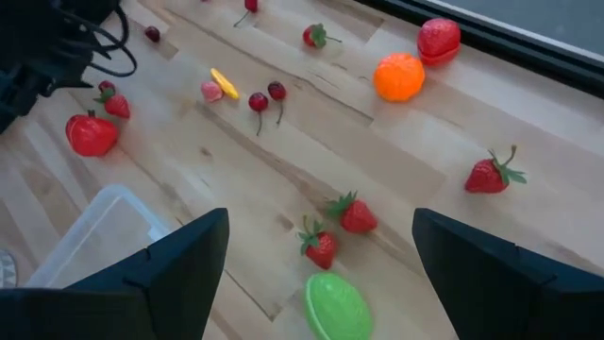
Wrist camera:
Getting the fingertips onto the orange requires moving 9.0 centimeters right, 3.5 centimeters up and 23.0 centimeters forward.
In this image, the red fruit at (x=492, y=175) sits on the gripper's right.
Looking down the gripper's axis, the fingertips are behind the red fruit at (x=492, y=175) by 15.2 centimeters.
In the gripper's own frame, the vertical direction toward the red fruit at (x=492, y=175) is down.
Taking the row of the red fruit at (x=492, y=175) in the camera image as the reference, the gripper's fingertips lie below it.
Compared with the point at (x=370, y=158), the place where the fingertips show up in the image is lower.
